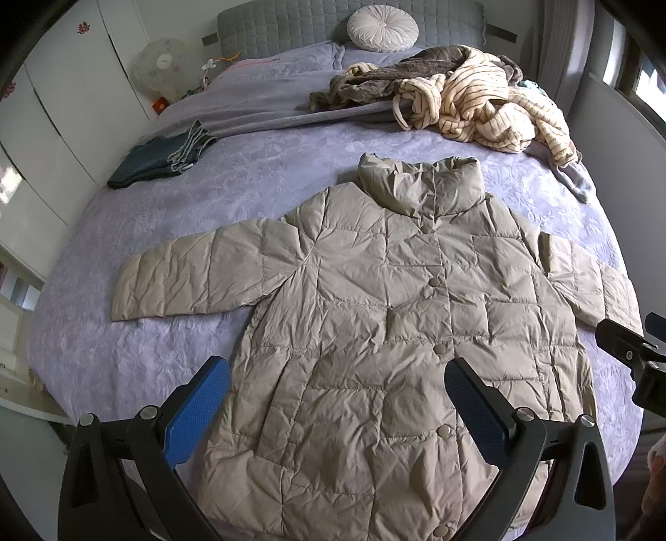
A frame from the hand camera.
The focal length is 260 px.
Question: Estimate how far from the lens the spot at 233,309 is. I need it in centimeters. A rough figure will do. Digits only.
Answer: 32

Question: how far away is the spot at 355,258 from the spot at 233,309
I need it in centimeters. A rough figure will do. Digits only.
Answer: 17

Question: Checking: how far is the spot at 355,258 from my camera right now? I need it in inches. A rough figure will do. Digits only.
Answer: 13

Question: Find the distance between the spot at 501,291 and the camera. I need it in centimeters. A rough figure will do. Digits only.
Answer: 29

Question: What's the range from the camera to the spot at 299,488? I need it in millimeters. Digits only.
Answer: 194

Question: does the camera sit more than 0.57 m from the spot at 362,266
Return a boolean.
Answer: false

